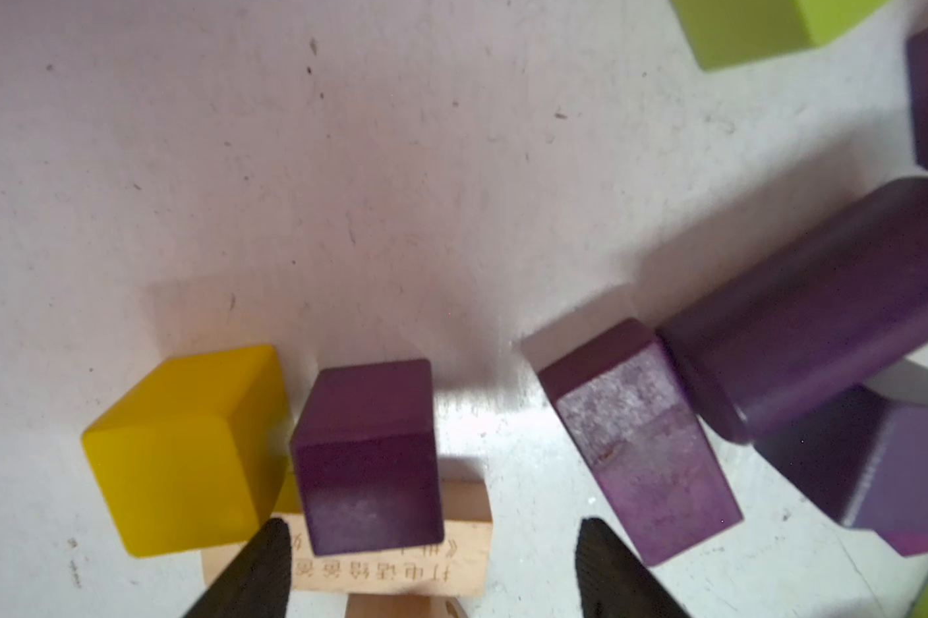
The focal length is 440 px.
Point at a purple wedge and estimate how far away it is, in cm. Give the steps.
Location: (639, 441)
Edges: (589, 341), (700, 543)
Size in pixels = √((700 − 589)² + (543 − 341)²) = 230 px
Physical size ≈ 5.9 cm
Distance from the camera = focal length × physical size ÷ size in pixels = 440 × 5.9 ÷ 230 = 11.3 cm
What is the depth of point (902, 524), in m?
0.097
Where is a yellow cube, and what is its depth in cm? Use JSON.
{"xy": [188, 448], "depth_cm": 8.5}
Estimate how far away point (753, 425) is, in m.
0.090
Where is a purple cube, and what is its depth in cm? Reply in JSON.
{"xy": [366, 454], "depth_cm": 8.8}
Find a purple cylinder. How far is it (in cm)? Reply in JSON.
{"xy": [845, 298], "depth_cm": 8.6}
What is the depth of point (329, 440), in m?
0.087
